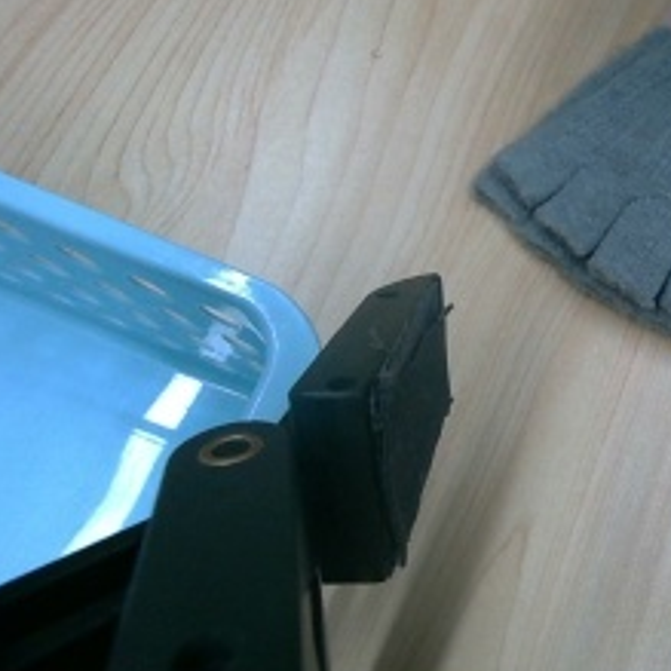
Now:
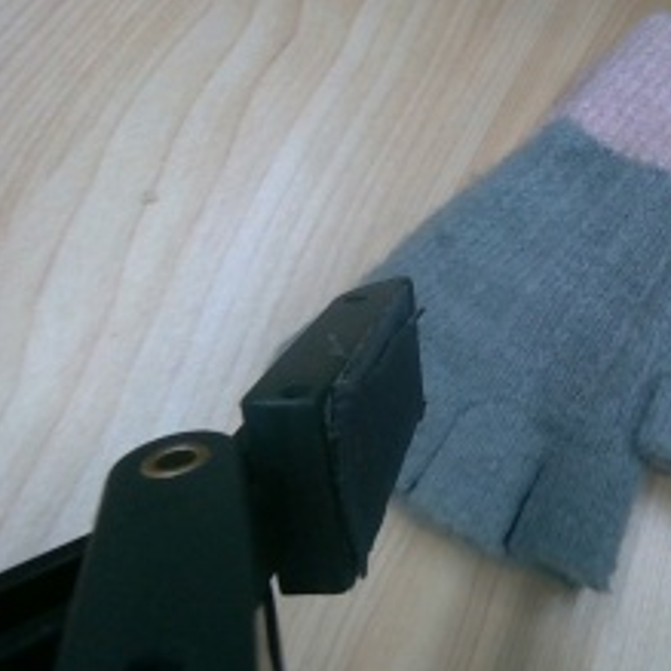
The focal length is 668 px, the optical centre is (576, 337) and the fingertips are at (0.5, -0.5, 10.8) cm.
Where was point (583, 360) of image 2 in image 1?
out of view
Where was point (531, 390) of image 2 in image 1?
out of view
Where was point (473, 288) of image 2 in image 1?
[637, 120]
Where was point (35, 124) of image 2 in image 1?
out of view
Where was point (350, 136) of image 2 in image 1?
[520, 13]
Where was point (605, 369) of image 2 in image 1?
out of view
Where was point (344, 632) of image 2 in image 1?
[536, 361]
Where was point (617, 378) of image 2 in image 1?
out of view
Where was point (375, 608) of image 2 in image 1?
[557, 347]
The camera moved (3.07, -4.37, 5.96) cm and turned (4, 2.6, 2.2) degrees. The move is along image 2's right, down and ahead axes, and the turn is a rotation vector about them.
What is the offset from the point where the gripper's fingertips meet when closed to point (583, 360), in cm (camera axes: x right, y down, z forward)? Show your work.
In image 1: out of view, so can't triangulate
Depth by eye ≈ 18.0 cm
Right of the camera = (x - centre x) * depth / focal length = (583 - 576) * 18.0 / 668 = 0.2 cm
Down from the camera = (y - centre y) * depth / focal length = (360 - 337) * 18.0 / 668 = 0.6 cm
From the fingertips = (right, down, depth) - fingertips = (0.2, 0.6, 18.0) - (0.5, -0.5, 10.8) = (-0.3, 1.1, 7.2) cm
Between the fingers? no
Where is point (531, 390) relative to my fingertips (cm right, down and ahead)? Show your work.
In image 1: out of view, so can't triangulate
Depth by eye ≈ 17.4 cm
Right of the camera = (x - centre x) * depth / focal length = (531 - 576) * 17.4 / 668 = -1.2 cm
Down from the camera = (y - centre y) * depth / focal length = (390 - 337) * 17.4 / 668 = 1.4 cm
From the fingertips = (right, down, depth) - fingertips = (-1.2, 1.4, 17.4) - (0.5, -0.5, 10.8) = (-1.7, 1.9, 6.6) cm
Between the fingers? no
